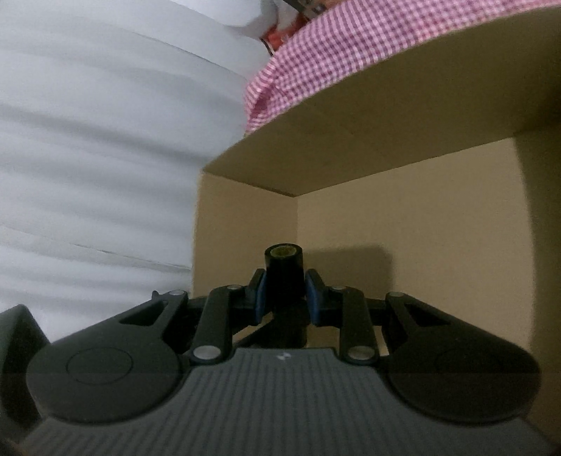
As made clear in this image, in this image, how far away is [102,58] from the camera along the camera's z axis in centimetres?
81.5

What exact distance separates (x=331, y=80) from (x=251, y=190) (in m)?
0.175

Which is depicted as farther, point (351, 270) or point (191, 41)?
point (191, 41)

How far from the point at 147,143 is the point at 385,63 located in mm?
1153

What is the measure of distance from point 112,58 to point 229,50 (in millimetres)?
612

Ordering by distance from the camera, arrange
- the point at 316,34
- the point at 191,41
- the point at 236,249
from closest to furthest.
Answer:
1. the point at 236,249
2. the point at 316,34
3. the point at 191,41

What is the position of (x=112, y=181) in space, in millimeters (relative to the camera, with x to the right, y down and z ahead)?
(-717, -147, 923)

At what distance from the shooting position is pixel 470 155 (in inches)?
6.78

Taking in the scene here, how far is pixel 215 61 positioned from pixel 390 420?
1550mm

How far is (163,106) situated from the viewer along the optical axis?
104.8 centimetres

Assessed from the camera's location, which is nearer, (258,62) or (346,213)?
(346,213)

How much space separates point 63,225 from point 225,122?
907 millimetres

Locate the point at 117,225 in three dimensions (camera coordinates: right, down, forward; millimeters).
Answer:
(-685, 32, 921)

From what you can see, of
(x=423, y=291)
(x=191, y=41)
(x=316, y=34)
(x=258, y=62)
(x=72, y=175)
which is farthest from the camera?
(x=258, y=62)

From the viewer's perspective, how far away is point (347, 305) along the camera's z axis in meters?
0.086

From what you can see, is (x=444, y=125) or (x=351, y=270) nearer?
(x=444, y=125)

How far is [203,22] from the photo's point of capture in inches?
38.15

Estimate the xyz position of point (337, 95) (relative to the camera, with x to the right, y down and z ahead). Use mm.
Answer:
(32, -74, 147)

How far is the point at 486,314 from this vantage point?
0.476 feet

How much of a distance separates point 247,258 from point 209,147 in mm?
1115

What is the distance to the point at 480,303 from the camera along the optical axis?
0.495 feet

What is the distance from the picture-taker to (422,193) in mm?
203

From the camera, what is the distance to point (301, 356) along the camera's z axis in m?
0.056
